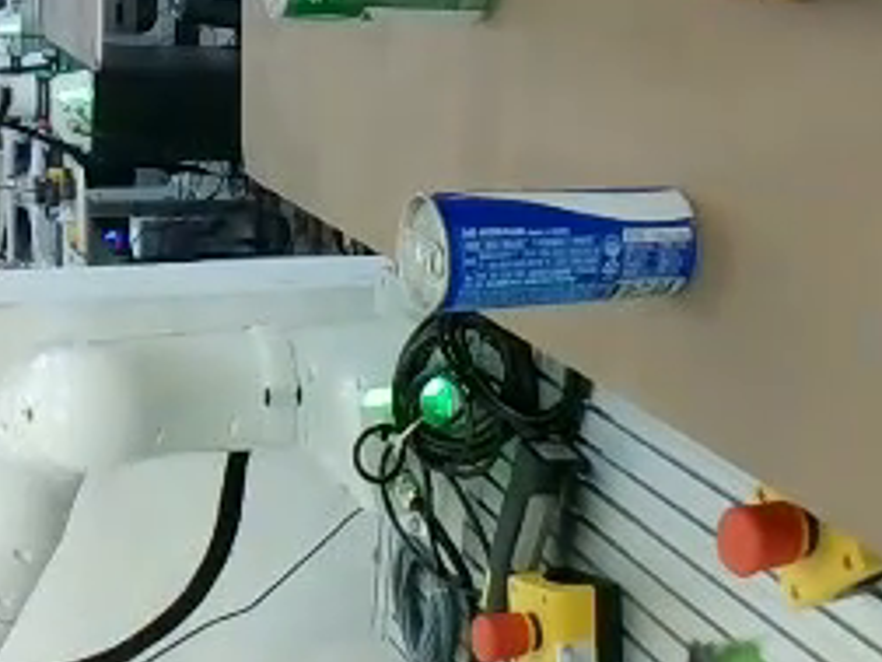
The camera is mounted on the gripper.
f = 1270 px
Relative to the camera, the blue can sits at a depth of 54.4 centimeters.
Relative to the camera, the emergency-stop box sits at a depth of 60.2 centimeters.
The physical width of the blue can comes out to 5.1 centimeters.
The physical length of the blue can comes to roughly 13.9 centimeters.
